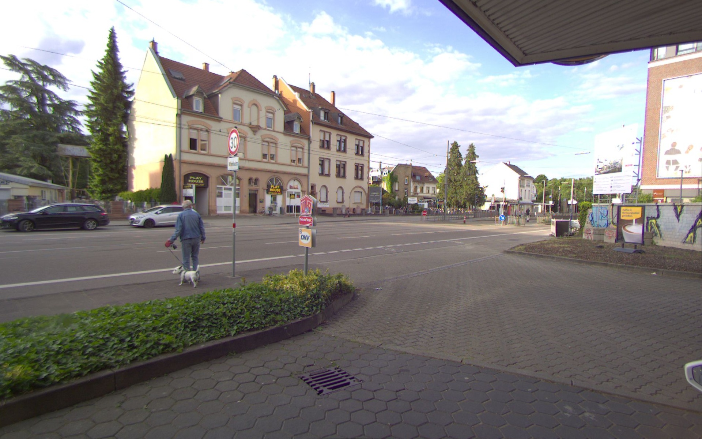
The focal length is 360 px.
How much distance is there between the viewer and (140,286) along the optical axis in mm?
7002

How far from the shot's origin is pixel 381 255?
12.6m

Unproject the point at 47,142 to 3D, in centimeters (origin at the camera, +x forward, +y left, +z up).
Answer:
(6104, 5192, 1296)

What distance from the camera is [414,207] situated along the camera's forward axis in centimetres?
6050

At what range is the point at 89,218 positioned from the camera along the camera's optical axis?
69.9 feet

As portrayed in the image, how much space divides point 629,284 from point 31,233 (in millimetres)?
22282

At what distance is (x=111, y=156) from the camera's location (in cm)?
3930

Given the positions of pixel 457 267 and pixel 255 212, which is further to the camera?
pixel 255 212

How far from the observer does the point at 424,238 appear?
19.0 meters

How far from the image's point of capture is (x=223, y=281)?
7.71 metres

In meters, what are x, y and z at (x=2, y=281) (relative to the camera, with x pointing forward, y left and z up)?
(7.54, 7.36, -1.18)

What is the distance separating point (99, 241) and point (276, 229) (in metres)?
9.31

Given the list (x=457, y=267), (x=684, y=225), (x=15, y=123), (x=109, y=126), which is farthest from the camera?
(x=15, y=123)

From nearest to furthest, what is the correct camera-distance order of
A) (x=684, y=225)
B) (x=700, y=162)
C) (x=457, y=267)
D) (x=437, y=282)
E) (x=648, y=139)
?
(x=437, y=282) < (x=457, y=267) < (x=684, y=225) < (x=700, y=162) < (x=648, y=139)

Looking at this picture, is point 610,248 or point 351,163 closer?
point 610,248

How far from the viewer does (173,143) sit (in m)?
32.4

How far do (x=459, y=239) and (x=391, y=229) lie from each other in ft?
18.3

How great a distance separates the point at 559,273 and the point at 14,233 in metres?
22.0

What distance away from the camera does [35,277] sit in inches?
310

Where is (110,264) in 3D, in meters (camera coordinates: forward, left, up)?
(9.65, 6.53, -1.09)

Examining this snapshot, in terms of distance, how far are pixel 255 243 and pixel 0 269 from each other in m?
7.50

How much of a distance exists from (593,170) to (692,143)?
2001 centimetres
